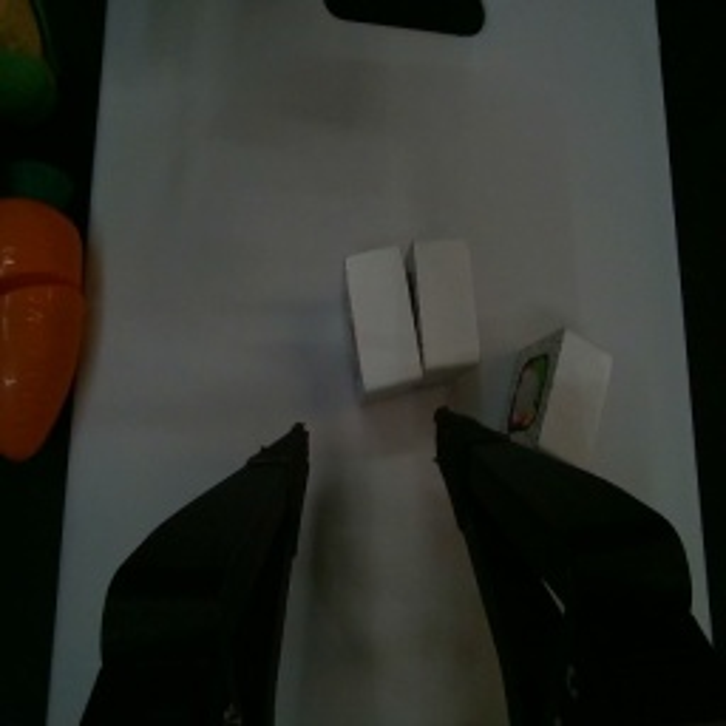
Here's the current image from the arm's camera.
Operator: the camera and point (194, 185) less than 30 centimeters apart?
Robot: Yes
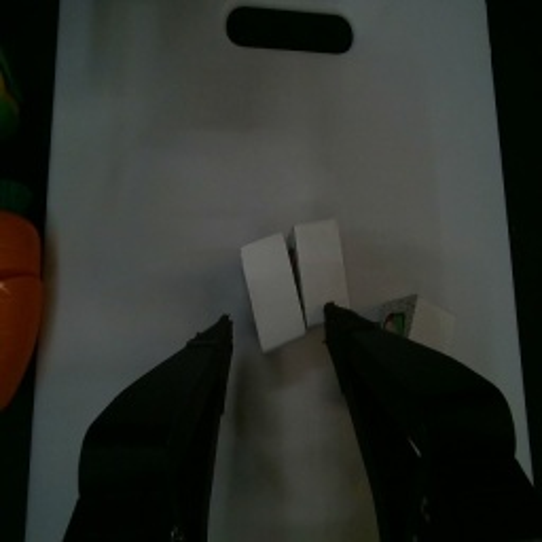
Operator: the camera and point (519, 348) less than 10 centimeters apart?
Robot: No
